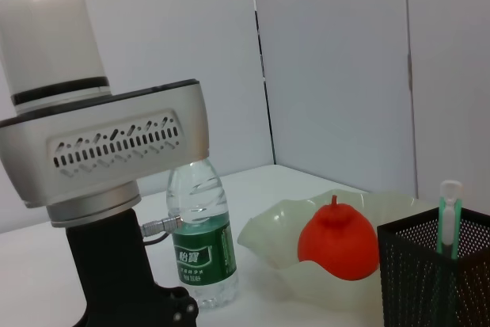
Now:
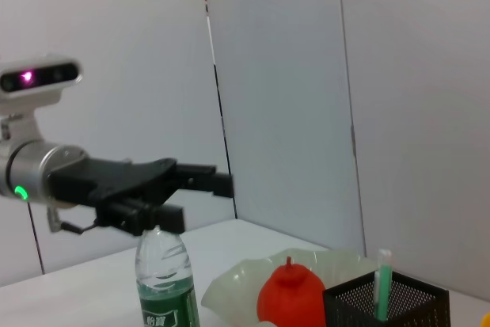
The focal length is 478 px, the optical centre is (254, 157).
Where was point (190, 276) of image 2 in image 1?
[225, 212]
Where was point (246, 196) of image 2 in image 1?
[285, 141]
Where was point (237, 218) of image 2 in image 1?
[275, 163]
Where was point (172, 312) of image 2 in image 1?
[205, 248]
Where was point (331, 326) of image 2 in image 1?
[386, 265]
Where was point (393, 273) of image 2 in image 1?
[463, 209]
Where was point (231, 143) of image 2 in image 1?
[271, 83]
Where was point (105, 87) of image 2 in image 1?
[138, 19]
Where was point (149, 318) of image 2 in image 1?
[181, 254]
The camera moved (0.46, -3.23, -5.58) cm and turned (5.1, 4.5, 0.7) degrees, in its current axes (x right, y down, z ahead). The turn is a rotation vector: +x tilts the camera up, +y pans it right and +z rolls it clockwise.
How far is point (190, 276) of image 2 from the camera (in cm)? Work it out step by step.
In image 1: (225, 212)
Lens distortion: small
With the camera's turn undone = (225, 212) rotated by (-5.1, -4.5, -0.7) degrees = (187, 257)
Disparity in y = 257 − 276 = -19 px
Pixels from centre = 257 − 157 = 100 px
Depth = (focal length × move down − pixels from centre × move ahead) / disparity = (478 × (-3.23) − 100 × (-5.58)) / (-19) = (-1543.94 − (-558)) / (-19) = -985.94 / (-19) = 51.9 cm
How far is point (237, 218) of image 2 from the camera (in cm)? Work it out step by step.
In image 1: (275, 163)
Lens distortion: small
With the camera's turn undone = (275, 163) rotated by (-5.1, -4.5, -0.7) degrees = (238, 206)
Disparity in y = 206 − 218 = -12 px
Pixels from centre = 206 − 157 = 49 px
Depth = (focal length × move down − pixels from centre × move ahead) / disparity = (478 × (-3.23) − 49 × (-5.58)) / (-12) = (-1543.94 − (-273.42)) / (-12) = -1270.52 / (-12) = 105.9 cm
